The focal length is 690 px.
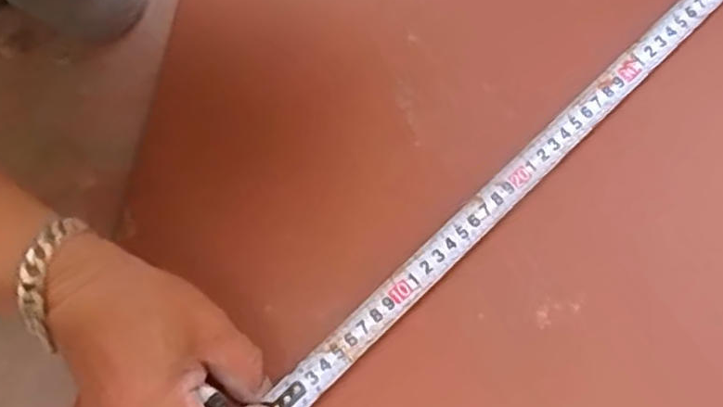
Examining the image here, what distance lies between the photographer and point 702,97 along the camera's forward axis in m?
0.396

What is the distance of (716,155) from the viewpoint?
15.09 inches

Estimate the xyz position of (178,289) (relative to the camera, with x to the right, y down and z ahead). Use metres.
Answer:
(-0.090, 0.045, 0.391)

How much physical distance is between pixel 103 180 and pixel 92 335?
0.194m

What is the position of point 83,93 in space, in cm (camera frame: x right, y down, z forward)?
(-19.3, -8.1, 56.4)

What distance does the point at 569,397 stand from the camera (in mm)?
365

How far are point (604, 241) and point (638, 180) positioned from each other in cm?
4.4

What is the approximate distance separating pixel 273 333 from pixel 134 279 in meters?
0.093

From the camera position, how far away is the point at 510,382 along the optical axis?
1.241ft

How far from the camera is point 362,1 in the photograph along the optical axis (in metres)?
0.519

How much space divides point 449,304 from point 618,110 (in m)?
0.160

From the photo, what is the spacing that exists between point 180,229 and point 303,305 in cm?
9.9

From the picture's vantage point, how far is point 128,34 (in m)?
0.572

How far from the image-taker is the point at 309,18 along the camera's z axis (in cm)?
53.8

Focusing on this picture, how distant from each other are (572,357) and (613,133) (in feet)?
0.462

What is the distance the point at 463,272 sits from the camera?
404 mm

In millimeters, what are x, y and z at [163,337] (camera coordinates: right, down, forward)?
(-91, 66, 369)

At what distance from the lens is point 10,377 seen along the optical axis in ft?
1.650
